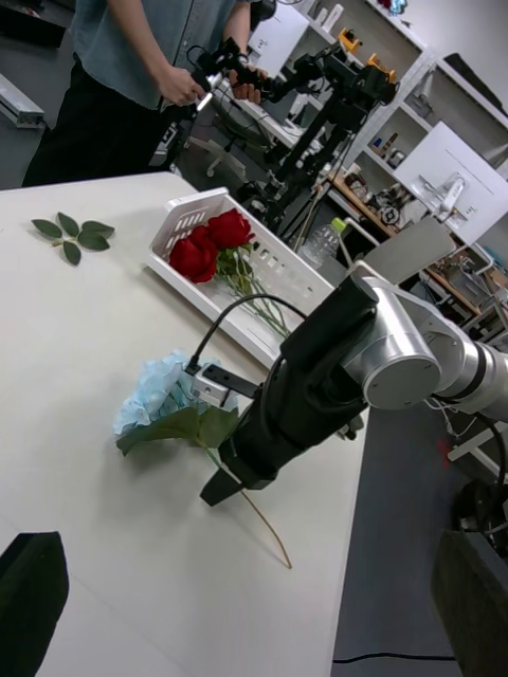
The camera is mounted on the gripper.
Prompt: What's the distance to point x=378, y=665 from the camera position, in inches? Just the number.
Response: 53.7

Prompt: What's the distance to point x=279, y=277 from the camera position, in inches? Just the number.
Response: 35.5

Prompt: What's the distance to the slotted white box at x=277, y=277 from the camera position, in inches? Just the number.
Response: 35.5

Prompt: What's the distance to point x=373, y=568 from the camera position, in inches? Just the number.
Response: 63.6

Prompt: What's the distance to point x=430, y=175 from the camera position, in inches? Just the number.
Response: 107.2

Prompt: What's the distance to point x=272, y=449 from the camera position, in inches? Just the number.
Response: 15.8

